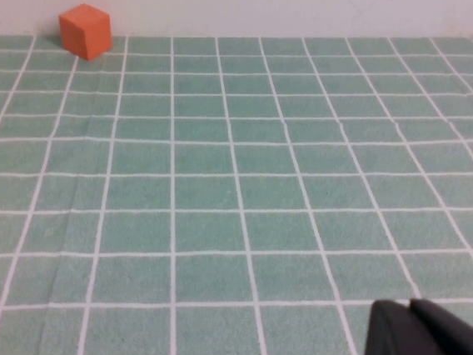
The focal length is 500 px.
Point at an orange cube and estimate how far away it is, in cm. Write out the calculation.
Location: (86, 30)
Edges: (60, 34), (111, 30)
Size in pixels = √((111 − 60)² + (34 − 30)²) = 51 px
Real size ≈ 5.2 cm
Distance = focal length × real size ÷ size in pixels = 500 × 5.2 ÷ 51 = 51.0 cm
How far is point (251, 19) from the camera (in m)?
0.559
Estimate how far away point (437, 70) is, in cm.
53.4
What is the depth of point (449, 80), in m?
0.520
